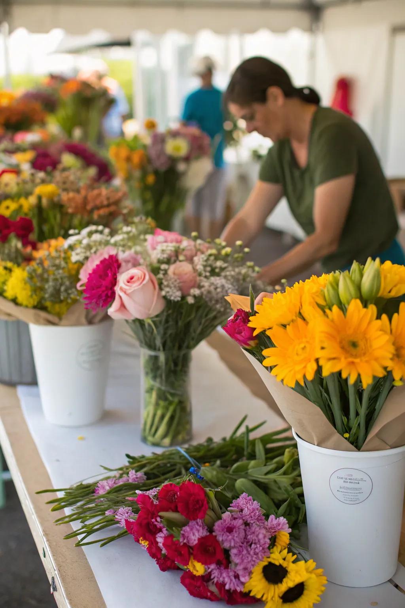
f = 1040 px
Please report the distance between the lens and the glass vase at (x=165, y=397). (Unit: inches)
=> 89.2in
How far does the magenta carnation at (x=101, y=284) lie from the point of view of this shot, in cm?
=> 202.8cm
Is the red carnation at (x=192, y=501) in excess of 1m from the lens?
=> Yes
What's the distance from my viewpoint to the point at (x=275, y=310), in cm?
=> 166.4cm
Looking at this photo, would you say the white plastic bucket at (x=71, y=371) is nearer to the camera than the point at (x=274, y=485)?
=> No
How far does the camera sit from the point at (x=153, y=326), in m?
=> 2.149m
